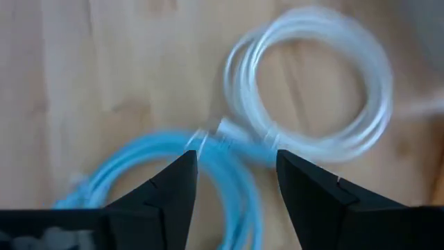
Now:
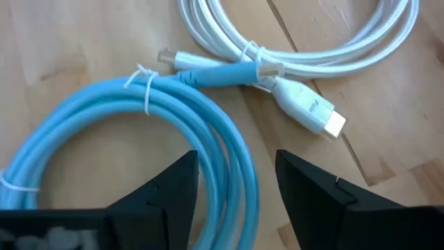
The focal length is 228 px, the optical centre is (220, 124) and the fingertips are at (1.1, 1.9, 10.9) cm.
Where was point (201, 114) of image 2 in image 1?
[232, 174]
